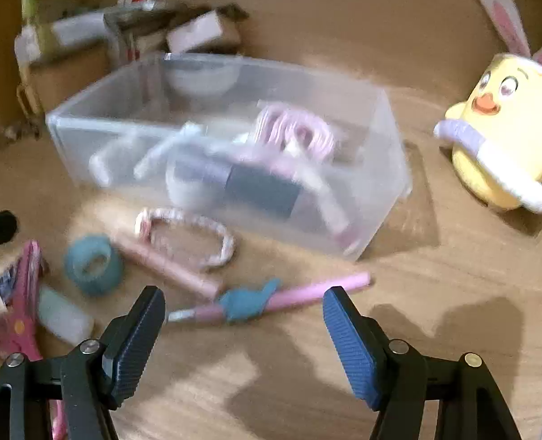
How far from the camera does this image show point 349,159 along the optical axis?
271 millimetres

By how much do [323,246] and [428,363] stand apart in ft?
0.396

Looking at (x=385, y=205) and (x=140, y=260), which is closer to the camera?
(x=385, y=205)

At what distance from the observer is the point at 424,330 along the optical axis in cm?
15.6

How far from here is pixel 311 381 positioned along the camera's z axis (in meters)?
0.133

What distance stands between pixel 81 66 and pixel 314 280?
29.1cm

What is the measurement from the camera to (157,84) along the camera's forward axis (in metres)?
0.282

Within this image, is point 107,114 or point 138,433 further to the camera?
point 107,114

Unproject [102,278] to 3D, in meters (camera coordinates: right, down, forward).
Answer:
(-0.103, 0.036, 0.145)

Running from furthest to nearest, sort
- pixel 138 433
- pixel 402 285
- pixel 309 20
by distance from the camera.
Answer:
1. pixel 309 20
2. pixel 402 285
3. pixel 138 433

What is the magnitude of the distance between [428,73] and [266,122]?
0.246m

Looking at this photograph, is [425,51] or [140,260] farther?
[425,51]

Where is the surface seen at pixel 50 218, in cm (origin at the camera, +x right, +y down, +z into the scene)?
(-19.2, -0.2, 18.7)

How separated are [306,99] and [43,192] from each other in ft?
0.930

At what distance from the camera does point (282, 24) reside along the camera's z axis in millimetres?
300

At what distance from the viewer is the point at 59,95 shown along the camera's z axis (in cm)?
20.4

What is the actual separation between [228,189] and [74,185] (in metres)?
0.164

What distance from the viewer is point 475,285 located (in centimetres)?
18.2

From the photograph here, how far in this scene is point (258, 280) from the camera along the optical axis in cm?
17.3

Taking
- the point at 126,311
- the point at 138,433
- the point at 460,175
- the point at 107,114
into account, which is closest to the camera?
the point at 138,433

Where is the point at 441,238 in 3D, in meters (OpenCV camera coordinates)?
(0.153, 0.016, 0.213)

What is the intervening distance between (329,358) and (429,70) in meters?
0.357

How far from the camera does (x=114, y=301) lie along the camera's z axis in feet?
0.492
